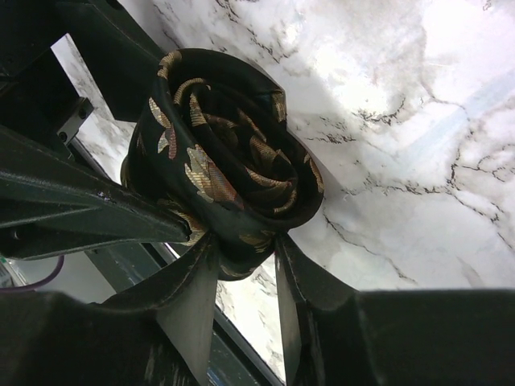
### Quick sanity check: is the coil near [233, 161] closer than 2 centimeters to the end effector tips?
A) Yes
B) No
B

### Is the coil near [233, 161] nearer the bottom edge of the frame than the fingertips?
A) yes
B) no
B

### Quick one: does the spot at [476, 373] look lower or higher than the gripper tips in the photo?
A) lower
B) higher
A

